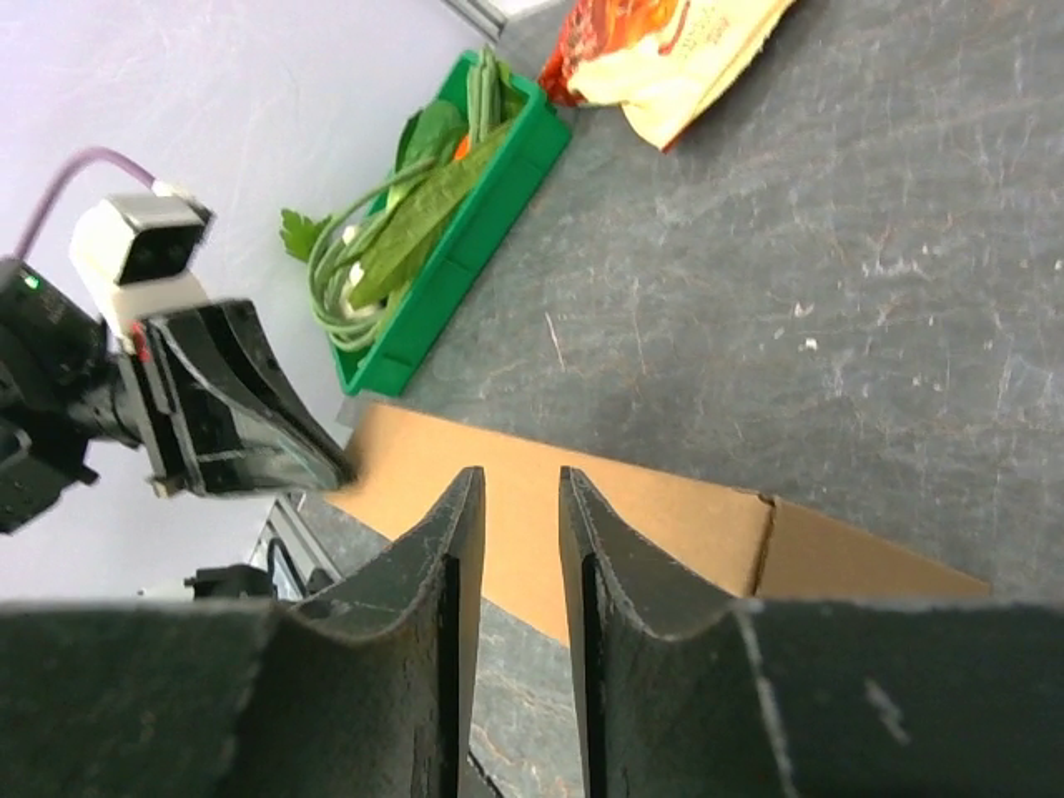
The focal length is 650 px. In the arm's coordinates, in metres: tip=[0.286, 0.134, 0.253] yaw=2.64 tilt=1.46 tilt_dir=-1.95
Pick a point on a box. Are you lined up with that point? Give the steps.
Box: pixel (665, 532)
Going straight down, the gripper lands at: (672, 534)
Error right in the picture ≈ -0.002 m
Error up in the picture ≈ 0.001 m
Picture right, in the arm's axes = (cos(yaw), sin(yaw)) = (cos(2.64), sin(2.64)) = (-0.877, 0.481)
Picture up, in the arm's axes = (-sin(yaw), cos(yaw)) = (-0.481, -0.877)
Move = error right × picture right + error up × picture up = -0.002 × (-0.877, 0.481) + 0.001 × (-0.481, -0.877) = (0.001, -0.002) m
New position = tip + move = (0.286, 0.134) + (0.001, -0.002) = (0.287, 0.132) m
Length of the move = √(0.001² + (-0.002)²) = 0.002 m
Lined up (within 0.02 m)? 0.002 < 0.02, so yes
